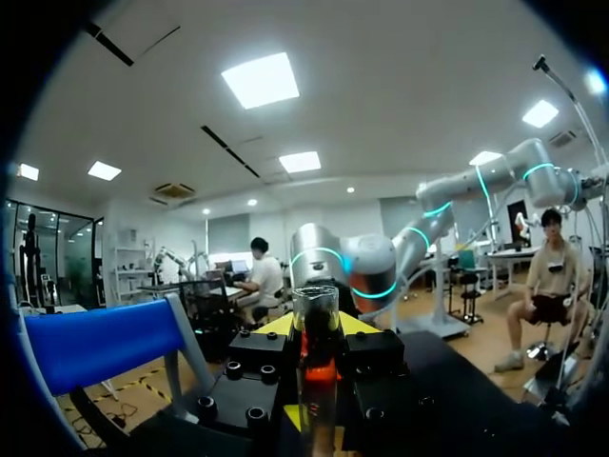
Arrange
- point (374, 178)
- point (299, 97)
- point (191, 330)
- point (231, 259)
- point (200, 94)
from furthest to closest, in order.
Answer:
1. point (231, 259)
2. point (374, 178)
3. point (299, 97)
4. point (200, 94)
5. point (191, 330)

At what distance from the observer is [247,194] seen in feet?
13.755

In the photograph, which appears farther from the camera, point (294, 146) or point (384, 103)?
point (294, 146)

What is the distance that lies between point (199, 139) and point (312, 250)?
2584 mm

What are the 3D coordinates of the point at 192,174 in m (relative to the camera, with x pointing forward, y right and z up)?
(2.922, -2.119, 1.108)

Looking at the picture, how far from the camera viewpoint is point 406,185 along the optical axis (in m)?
4.329

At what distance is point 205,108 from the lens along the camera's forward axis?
1541mm

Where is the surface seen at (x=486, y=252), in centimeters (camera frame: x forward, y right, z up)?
(324.1, 376.0, -31.1)

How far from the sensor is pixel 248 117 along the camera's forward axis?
1.895m

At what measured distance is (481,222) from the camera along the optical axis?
4.709m

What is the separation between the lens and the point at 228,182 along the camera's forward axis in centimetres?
360.0

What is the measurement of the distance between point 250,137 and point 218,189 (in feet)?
6.604

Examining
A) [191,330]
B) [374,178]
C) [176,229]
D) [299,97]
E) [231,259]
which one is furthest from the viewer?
[231,259]

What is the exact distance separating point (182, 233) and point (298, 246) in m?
5.905

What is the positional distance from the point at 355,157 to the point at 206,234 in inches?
202.91

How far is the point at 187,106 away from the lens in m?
1.425

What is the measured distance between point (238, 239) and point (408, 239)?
5844mm

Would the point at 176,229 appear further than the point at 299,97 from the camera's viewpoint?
Yes

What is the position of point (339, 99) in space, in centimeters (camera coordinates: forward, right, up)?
(177.0, 25.7, 147.7)

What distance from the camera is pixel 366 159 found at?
324.9 centimetres

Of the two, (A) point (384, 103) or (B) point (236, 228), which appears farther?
(B) point (236, 228)

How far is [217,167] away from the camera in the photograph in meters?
2.884

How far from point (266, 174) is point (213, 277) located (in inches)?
86.98
